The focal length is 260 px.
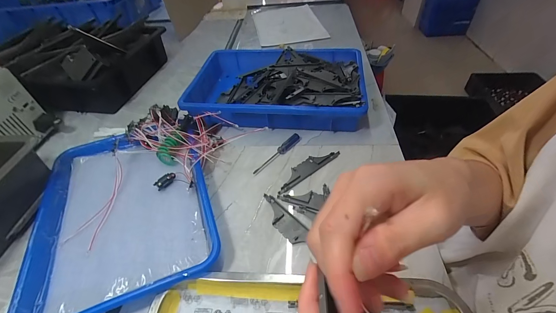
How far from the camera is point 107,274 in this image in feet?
1.12

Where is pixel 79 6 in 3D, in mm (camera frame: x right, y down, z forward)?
(-642, -487, 837)

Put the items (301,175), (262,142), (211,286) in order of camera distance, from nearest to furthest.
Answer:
1. (211,286)
2. (301,175)
3. (262,142)

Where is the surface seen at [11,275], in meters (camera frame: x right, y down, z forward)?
(-0.372, 0.166, 0.362)

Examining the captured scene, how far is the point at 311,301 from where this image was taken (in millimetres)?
148

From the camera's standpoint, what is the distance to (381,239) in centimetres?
13.0

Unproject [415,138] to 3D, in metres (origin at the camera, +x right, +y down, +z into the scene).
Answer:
(0.666, -0.087, 1.268)

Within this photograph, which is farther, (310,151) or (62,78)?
(62,78)

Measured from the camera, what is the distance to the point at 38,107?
0.54 m

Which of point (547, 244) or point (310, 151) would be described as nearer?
point (547, 244)

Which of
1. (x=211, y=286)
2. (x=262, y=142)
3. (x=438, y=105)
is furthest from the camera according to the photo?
(x=438, y=105)

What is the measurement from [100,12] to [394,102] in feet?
3.98

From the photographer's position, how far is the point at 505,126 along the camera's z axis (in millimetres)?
286

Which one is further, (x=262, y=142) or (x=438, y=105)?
(x=438, y=105)

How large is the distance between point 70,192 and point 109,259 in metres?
0.17

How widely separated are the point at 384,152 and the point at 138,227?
425 millimetres

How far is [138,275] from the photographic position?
1.106 feet

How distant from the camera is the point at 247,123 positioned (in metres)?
0.52

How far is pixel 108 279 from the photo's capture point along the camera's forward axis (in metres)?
0.34

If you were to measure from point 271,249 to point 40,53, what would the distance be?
692 mm

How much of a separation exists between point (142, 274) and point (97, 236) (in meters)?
0.10

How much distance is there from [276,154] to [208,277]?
0.23 m

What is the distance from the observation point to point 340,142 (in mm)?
500
